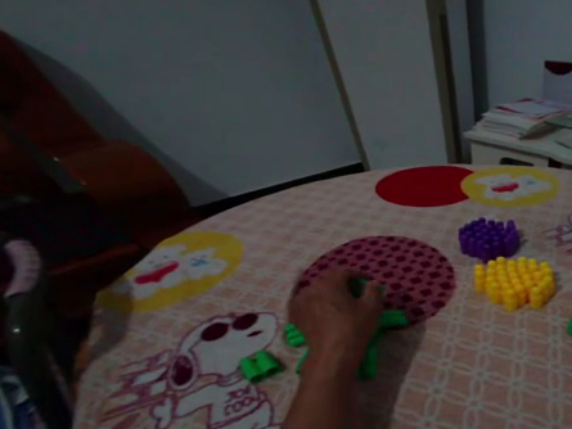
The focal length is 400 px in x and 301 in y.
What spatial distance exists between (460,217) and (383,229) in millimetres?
131

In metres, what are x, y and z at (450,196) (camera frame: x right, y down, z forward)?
(0.277, -0.055, 0.748)

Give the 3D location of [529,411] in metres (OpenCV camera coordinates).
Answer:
(0.192, 0.235, 0.297)

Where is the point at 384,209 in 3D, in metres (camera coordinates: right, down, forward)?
(0.159, -0.019, 0.773)

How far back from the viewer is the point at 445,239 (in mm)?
610

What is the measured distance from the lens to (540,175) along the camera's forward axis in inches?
29.30

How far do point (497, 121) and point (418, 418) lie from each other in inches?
51.28

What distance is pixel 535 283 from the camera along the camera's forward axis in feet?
1.335

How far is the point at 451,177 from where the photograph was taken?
82.2 centimetres

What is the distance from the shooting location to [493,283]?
0.431m

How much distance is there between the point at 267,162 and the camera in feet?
6.550

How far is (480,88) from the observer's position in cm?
180.5

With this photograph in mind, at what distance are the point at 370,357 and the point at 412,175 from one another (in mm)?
592

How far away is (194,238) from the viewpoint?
0.824 metres

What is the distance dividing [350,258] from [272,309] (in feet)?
0.463

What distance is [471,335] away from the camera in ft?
1.333

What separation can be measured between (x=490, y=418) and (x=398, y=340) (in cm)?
15.3

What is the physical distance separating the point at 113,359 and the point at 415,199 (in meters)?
0.511
